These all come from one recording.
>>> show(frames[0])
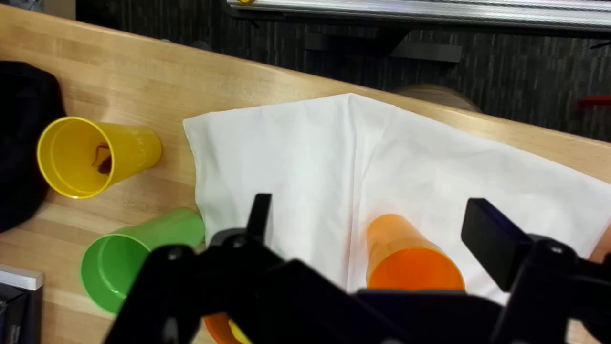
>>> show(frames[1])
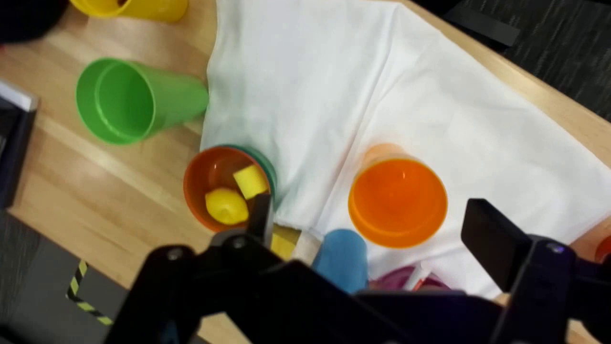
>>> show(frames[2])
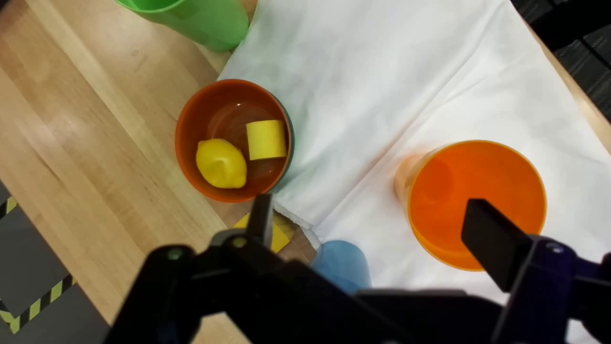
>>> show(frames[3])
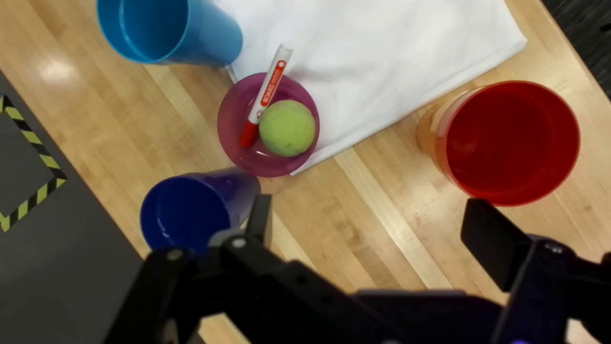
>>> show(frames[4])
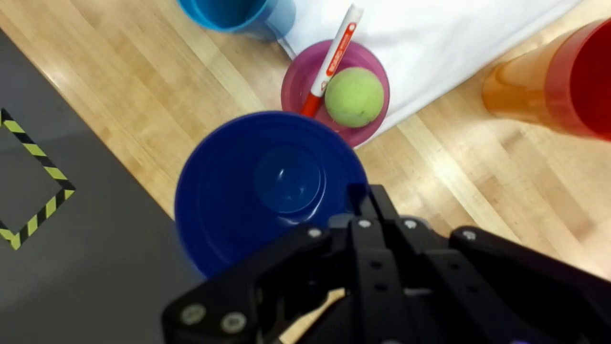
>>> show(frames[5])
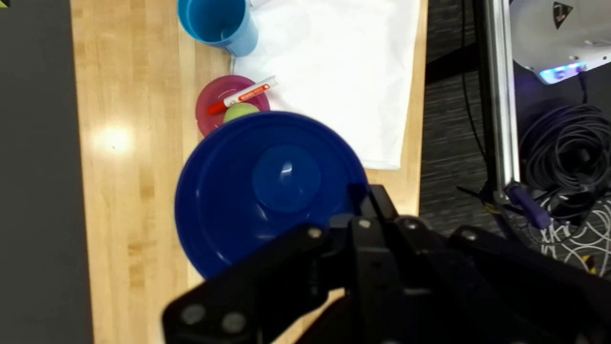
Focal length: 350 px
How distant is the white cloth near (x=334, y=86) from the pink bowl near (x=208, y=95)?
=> 20.9 cm
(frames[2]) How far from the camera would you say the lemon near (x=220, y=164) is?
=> 34.4 cm
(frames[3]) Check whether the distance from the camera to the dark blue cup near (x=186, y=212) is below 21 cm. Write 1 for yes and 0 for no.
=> 0
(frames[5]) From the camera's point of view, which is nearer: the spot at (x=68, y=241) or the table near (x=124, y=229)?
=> the table near (x=124, y=229)
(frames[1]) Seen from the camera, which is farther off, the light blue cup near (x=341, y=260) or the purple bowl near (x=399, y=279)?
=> the purple bowl
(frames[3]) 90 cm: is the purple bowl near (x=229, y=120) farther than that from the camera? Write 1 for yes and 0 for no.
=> 0
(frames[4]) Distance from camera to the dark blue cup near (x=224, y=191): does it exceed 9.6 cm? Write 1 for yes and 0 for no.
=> 1
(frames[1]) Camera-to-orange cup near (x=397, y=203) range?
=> 35.4 cm
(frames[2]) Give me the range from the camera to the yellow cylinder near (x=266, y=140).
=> 33.9 cm
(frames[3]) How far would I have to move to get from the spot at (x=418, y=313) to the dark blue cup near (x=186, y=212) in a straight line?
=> 30.9 cm
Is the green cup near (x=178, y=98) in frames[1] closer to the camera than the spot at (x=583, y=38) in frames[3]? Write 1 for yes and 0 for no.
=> 1
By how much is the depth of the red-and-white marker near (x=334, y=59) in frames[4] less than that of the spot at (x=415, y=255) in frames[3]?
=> 7.4 cm
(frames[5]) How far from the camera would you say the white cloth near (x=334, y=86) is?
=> 59.6 cm
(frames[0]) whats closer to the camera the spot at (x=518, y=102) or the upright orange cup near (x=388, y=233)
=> the upright orange cup near (x=388, y=233)
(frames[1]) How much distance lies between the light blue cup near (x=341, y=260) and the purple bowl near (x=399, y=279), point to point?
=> 11.3 cm
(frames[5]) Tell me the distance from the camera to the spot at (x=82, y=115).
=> 60.7 cm
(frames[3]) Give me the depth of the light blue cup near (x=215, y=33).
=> 35.4 cm
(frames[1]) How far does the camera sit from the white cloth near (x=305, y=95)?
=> 44.9 cm
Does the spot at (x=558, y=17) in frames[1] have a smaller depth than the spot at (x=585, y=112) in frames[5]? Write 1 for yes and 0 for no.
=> 0
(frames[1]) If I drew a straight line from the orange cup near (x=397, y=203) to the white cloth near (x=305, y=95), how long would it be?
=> 18.6 cm
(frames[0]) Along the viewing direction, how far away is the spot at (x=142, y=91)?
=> 48.0 cm
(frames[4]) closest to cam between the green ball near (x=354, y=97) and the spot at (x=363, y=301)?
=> the spot at (x=363, y=301)
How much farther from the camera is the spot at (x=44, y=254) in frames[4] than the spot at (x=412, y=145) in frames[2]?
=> 136.3 cm
